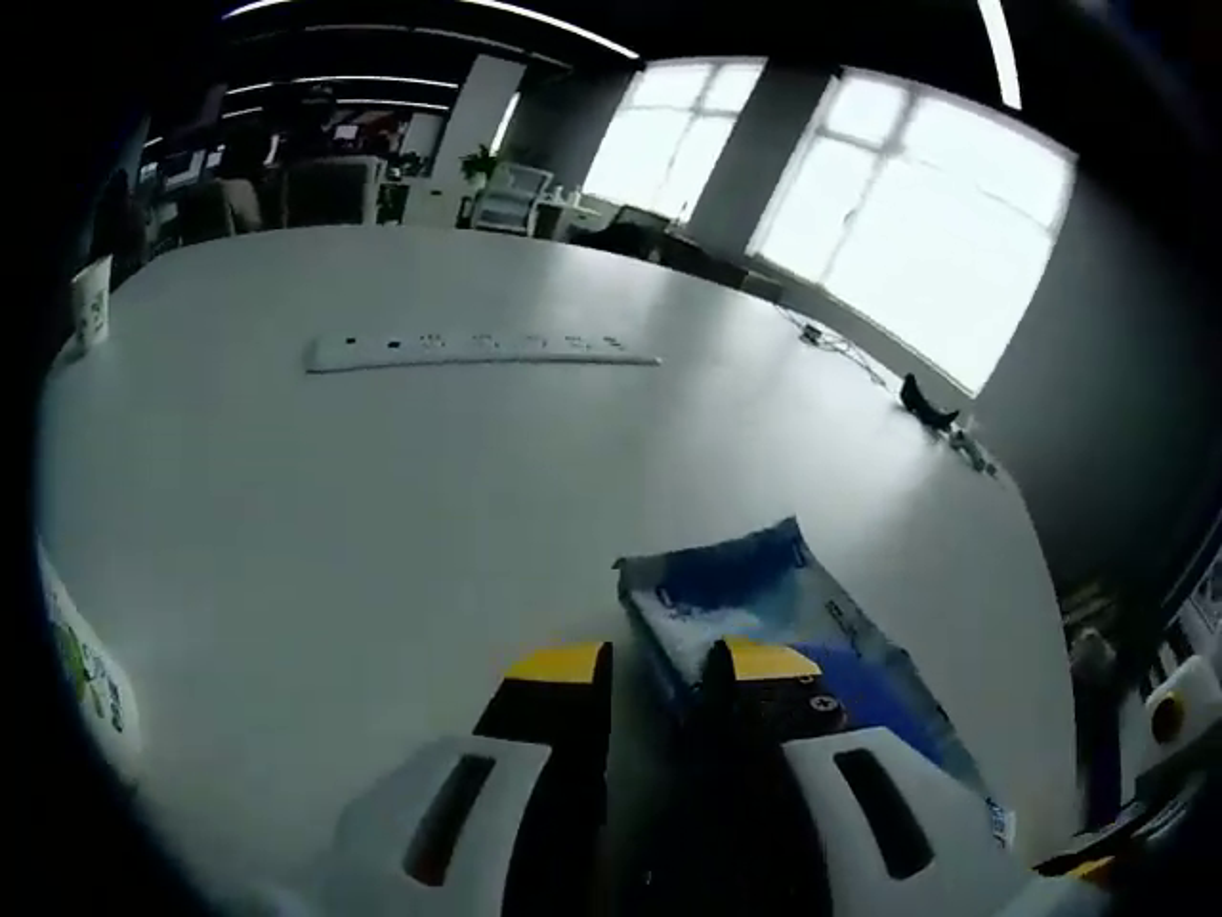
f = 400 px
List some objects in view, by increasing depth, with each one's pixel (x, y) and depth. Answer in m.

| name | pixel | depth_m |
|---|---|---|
| blue plastic packet | [768, 585] | 0.159 |
| white power strip | [354, 352] | 0.200 |
| black plastic object | [915, 402] | 0.849 |
| office chair | [632, 232] | 2.173 |
| office chair | [508, 203] | 2.278 |
| green potted plant | [478, 167] | 2.283 |
| green potted plant | [415, 165] | 3.030 |

